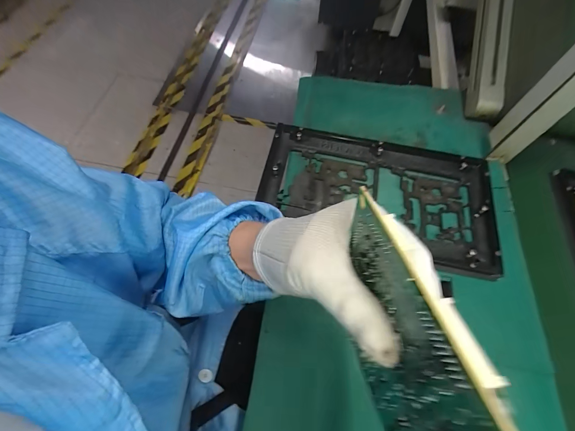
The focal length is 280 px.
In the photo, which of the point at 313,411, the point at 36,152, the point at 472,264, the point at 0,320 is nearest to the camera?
the point at 0,320

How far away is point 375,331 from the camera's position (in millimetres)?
133

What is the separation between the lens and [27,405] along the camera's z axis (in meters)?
0.14

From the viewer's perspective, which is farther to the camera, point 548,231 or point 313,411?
point 548,231

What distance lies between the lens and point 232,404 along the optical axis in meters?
0.42

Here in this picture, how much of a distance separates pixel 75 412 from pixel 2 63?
2.44 metres

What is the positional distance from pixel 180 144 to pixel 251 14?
4.318ft

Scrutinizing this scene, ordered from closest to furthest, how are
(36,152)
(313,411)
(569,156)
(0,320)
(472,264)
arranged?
(0,320), (36,152), (313,411), (472,264), (569,156)

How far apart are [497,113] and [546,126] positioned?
94 mm

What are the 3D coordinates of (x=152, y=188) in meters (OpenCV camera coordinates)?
(-0.156, -0.031, 0.330)

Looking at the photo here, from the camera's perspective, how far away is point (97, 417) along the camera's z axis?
0.551 feet

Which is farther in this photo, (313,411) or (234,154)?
(234,154)

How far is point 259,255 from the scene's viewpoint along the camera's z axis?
8.32 inches

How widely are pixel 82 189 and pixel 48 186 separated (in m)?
0.02

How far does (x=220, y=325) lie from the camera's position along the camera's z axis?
508mm

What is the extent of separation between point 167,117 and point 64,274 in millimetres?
1432

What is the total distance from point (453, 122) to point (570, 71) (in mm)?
169

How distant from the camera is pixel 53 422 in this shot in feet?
0.50

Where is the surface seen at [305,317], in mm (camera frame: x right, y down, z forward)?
(21, 119, 334)

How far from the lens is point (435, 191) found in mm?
429

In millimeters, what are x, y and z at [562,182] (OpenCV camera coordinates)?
(429, -51, 444)

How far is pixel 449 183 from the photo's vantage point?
434mm

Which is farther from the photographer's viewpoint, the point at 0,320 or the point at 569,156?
the point at 569,156
